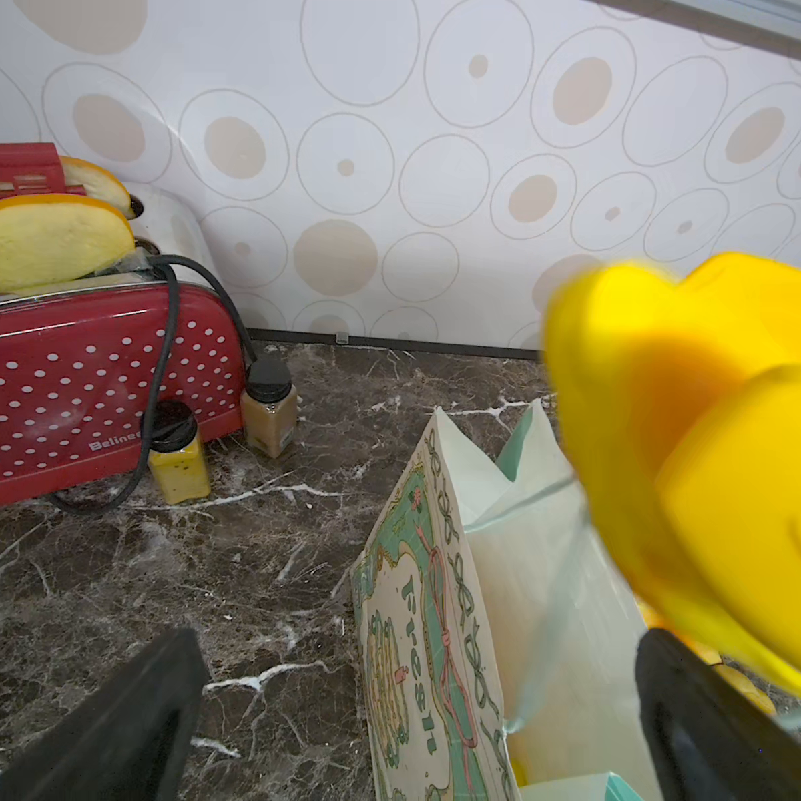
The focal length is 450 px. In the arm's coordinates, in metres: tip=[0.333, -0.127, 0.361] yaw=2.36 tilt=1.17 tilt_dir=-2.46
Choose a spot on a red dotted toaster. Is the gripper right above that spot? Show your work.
Red dotted toaster: at (43, 375)
Spot straight below the gripper: (312, 754)
Offset right in the picture ≈ -0.233 m
Offset up in the picture ≈ 0.202 m
Picture right, in the arm's axes = (cos(yaw), sin(yaw)) = (cos(2.36), sin(2.36)) = (-0.710, 0.704)
Picture up, in the arm's axes = (-sin(yaw), cos(yaw)) = (-0.704, -0.710)
Move = offset right × picture right + offset up × picture up = -0.233 × (-0.710, 0.704) + 0.202 × (-0.704, -0.710) = (0.023, -0.307) m
Target = tip + move = (0.333, -0.127) + (0.023, -0.307) = (0.356, -0.434) m
Length of the move = √(0.023² + (-0.307)²) = 0.308 m
Lined up (within 0.02 m)? 0.308 ≥ 0.02, so no
